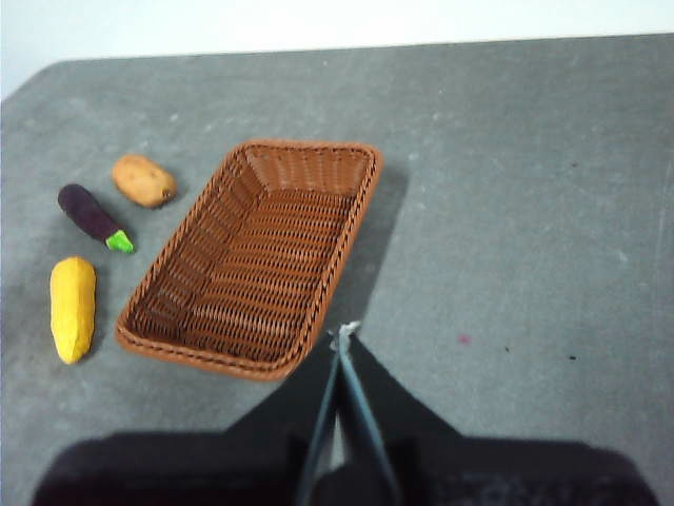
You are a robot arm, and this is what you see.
the brown wicker basket at x=233, y=297 L/R of the gripper - Left
approach-axis distance from the jaw tips to the brown wicker basket at x=233, y=297 - 337 millimetres
